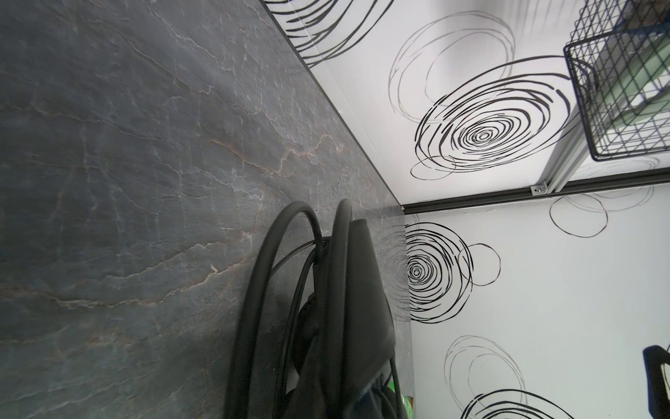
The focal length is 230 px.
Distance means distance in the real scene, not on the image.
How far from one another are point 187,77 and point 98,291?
0.458 ft

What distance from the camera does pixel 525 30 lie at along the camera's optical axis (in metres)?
0.322

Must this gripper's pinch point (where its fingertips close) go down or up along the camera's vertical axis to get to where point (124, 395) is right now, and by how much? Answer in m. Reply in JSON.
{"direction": "down", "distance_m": 0.036}

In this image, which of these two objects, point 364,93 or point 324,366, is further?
point 364,93

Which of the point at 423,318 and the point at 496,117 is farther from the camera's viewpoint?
the point at 423,318

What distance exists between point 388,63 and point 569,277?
2.338ft

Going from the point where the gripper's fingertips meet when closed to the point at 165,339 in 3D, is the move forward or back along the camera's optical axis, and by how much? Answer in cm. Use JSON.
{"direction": "forward", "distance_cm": 4.4}

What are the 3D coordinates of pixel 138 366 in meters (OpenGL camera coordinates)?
(-0.105, -0.077, -0.126)

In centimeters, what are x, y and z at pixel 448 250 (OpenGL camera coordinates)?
(38.8, -11.8, -78.3)

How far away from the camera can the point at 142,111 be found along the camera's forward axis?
142 mm

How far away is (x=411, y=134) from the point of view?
20.57 inches

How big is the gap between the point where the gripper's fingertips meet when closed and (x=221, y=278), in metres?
0.116

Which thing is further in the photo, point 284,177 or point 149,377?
point 284,177

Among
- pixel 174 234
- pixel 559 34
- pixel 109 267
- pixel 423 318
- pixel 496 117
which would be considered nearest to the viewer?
pixel 109 267

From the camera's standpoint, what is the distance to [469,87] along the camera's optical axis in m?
0.409

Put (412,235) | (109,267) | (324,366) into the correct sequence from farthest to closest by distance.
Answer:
(412,235) → (109,267) → (324,366)

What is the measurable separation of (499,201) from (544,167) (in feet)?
0.495

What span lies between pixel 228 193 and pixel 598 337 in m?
0.878

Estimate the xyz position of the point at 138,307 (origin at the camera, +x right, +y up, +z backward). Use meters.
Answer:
(-0.107, -0.049, -0.129)

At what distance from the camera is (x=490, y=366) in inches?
25.51

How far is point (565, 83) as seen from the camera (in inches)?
15.35

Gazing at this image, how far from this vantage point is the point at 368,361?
0.067m

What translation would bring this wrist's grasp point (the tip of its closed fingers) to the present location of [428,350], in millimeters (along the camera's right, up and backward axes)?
(300, -349, -633)

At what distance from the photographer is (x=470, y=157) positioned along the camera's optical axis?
1.954 ft

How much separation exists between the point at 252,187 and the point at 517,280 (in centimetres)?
79.1

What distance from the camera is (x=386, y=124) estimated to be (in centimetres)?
49.2

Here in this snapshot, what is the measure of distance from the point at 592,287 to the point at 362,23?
805 mm
